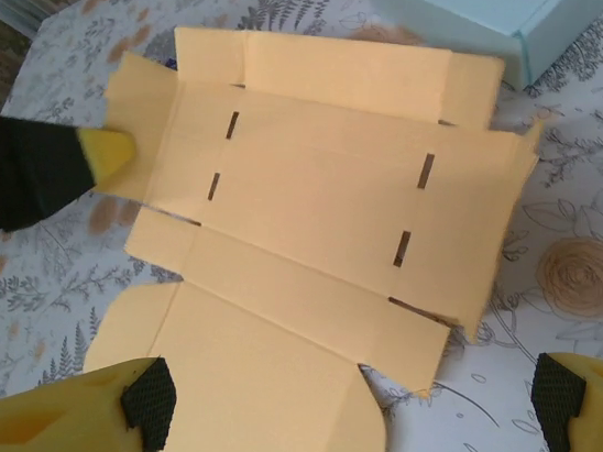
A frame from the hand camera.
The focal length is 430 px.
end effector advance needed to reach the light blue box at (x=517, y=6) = 6.9 inches
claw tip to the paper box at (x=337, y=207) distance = 6.6 inches
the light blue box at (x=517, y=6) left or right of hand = right
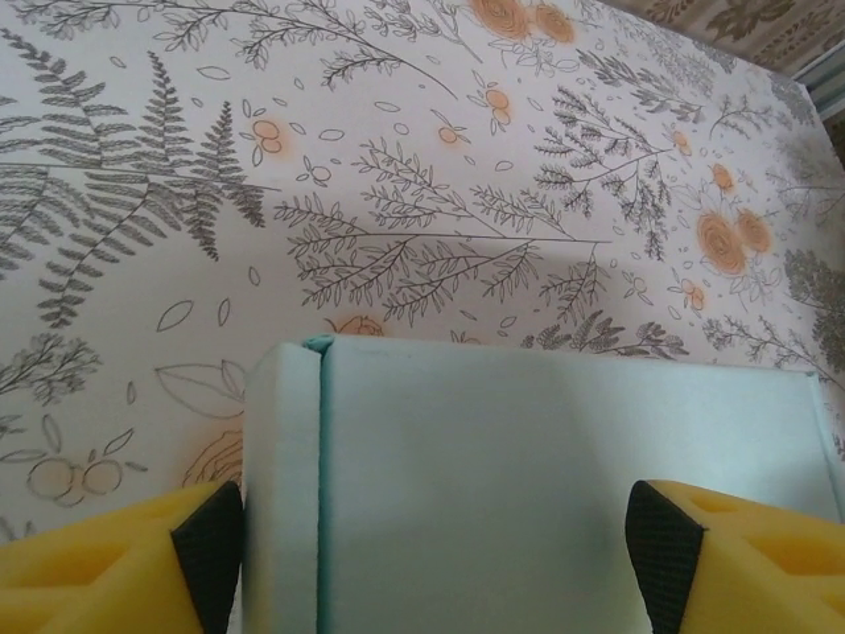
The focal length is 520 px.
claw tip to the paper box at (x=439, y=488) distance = 0.3 inches
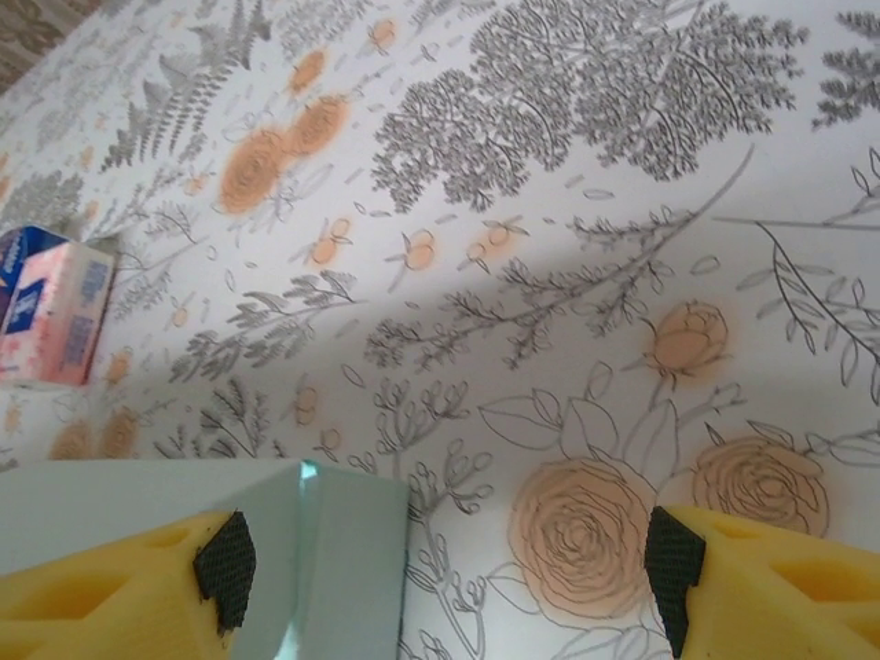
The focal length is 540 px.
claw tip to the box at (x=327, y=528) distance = 1.8 inches
